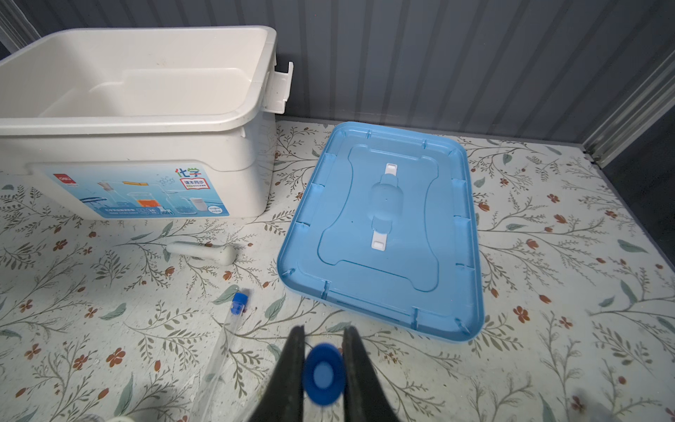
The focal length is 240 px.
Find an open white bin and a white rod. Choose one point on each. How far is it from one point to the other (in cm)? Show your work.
Open white bin: pixel (146, 124), depth ≈ 21.0 cm
White rod: pixel (200, 251), depth ≈ 30.8 cm
Offset across the image ≈ 12.4 cm
Depth offset = 30.8 - 21.0 = 9.8 cm
Straight-line distance = sqrt(offset across the image^2 + depth offset^2) = sqrt(12.4^2 + 9.8^2) = 15.8 cm
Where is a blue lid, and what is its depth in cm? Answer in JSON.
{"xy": [383, 237], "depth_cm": 32.8}
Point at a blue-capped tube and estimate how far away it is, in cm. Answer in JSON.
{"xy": [323, 375], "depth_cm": 7.4}
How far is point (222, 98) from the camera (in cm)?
41.7
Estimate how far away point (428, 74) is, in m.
0.44
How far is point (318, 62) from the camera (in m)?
0.46
